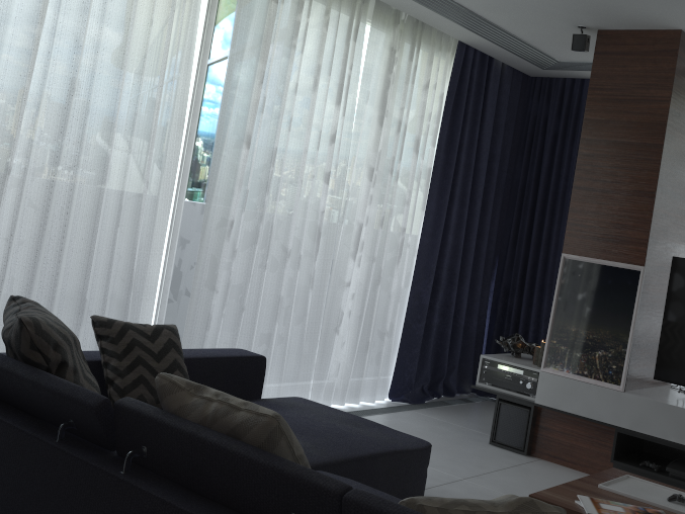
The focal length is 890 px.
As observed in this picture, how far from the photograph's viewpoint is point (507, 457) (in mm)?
5183

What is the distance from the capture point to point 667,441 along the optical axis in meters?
4.79

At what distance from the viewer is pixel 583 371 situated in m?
5.12

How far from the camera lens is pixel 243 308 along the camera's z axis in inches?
194

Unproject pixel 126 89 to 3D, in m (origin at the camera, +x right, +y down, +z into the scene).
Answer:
(-1.03, -0.80, 4.23)

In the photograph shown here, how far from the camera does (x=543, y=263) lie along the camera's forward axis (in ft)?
22.5

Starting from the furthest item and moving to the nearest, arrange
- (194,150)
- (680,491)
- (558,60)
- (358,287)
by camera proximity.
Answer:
(558,60)
(358,287)
(194,150)
(680,491)

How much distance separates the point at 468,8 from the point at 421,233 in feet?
5.38

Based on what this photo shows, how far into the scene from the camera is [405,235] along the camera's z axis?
6112 millimetres

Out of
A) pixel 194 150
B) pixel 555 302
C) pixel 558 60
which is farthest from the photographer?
pixel 558 60

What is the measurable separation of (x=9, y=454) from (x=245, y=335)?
7.80 ft

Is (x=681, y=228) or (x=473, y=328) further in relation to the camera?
(x=473, y=328)

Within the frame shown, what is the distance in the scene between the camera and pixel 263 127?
491cm

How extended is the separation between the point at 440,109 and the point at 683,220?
5.79 ft

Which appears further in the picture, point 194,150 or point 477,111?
point 477,111

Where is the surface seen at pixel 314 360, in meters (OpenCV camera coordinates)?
(-0.17, 0.63, 5.52)

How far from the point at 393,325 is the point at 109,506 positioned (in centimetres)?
387

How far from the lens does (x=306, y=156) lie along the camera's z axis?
5100mm

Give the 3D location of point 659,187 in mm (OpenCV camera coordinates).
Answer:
(1778, -390, 4979)

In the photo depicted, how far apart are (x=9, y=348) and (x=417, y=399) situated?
3.94 m

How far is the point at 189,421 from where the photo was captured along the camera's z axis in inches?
94.1

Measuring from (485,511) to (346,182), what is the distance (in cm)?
364

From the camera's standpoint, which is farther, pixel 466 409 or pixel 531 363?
pixel 466 409
